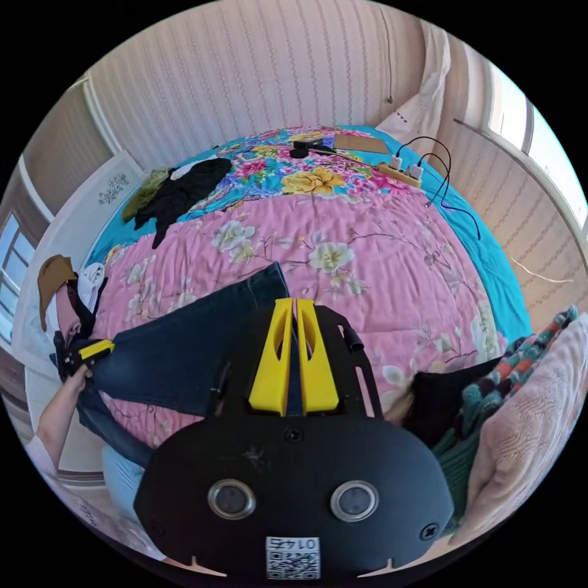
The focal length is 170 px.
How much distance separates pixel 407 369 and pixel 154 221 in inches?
42.68

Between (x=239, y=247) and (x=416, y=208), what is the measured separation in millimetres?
561

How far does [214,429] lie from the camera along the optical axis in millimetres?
44

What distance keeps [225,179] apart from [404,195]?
779 millimetres

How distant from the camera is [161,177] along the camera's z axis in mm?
787

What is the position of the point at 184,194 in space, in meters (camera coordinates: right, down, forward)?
(-0.521, -0.499, 0.625)

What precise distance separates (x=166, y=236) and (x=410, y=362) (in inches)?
32.15

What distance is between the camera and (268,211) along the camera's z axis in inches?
18.93

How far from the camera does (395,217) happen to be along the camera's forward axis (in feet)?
1.35

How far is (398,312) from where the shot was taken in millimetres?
310

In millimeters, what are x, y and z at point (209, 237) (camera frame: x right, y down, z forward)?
(-254, -187, 460)

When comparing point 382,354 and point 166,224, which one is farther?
point 166,224

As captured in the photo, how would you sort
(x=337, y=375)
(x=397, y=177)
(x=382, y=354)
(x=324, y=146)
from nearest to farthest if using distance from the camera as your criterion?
(x=337, y=375)
(x=382, y=354)
(x=397, y=177)
(x=324, y=146)

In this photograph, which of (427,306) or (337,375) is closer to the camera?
(337,375)

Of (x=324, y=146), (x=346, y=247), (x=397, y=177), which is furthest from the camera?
(x=324, y=146)

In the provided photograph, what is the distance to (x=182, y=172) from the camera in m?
0.79

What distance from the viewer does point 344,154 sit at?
2.088 ft

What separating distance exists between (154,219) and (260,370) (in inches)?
38.62

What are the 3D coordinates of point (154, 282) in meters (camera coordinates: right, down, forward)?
(-0.451, -0.055, 0.445)

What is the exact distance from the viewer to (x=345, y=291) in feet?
1.12

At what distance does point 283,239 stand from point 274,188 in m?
0.29

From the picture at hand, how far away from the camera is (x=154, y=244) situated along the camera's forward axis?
0.52 metres

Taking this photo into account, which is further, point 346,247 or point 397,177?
point 397,177
